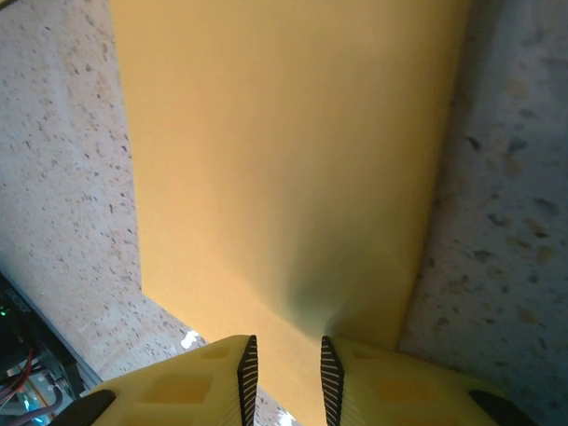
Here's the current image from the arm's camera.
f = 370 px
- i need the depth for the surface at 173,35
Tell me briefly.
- In this image, the depth of the surface at 173,35 is roughly 8.6 cm.
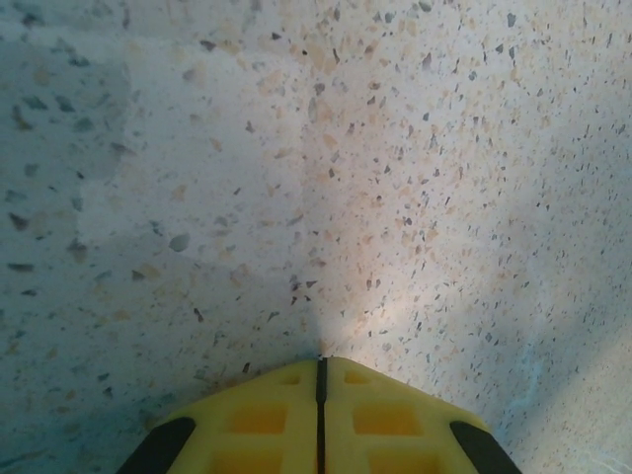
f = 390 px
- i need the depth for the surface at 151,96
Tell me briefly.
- In this image, the depth of the surface at 151,96 is roughly 6.0 cm.
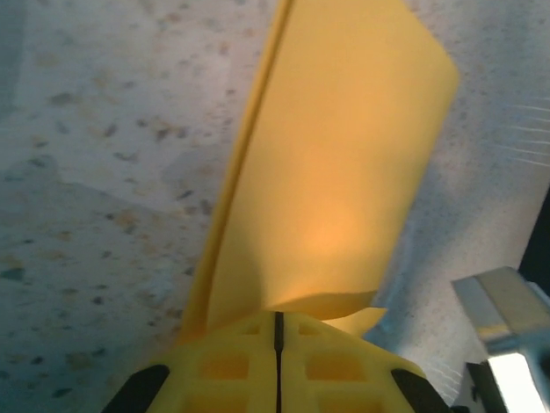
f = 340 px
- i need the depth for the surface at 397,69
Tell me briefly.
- In this image, the depth of the surface at 397,69 is roughly 11.3 cm.
